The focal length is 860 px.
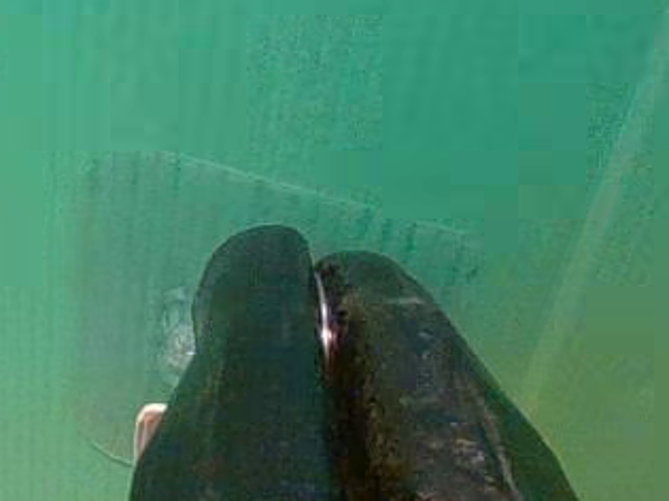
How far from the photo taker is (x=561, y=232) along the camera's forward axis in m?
0.109

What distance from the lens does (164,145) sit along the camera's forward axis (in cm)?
11.8

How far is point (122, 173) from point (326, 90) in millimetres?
34

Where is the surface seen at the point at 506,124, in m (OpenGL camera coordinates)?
(0.020, 0.015, -0.104)

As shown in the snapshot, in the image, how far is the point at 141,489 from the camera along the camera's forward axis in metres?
0.067

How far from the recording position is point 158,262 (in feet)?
0.416

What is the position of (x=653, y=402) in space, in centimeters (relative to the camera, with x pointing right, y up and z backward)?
(4.1, -2.0, -11.7)

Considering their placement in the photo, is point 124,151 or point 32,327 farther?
point 32,327

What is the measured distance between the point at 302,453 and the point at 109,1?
72mm

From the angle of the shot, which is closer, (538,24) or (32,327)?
(538,24)

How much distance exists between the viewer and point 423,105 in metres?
0.106

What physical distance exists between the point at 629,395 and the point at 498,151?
0.124ft

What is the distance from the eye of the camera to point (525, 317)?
11.5 centimetres

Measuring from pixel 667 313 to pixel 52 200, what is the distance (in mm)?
87

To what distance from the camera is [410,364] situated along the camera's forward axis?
8.2 centimetres

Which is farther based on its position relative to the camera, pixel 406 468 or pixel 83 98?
pixel 83 98

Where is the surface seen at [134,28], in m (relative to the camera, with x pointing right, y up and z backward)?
(-0.026, 0.029, -0.111)

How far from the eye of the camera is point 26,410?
0.492ft

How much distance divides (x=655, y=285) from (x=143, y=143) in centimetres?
6.9

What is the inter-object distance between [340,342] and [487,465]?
0.032 m

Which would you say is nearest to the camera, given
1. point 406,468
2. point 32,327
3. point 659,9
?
point 406,468

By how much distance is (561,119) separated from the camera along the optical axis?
0.103 metres

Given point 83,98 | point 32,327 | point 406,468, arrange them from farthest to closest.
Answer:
point 32,327
point 83,98
point 406,468
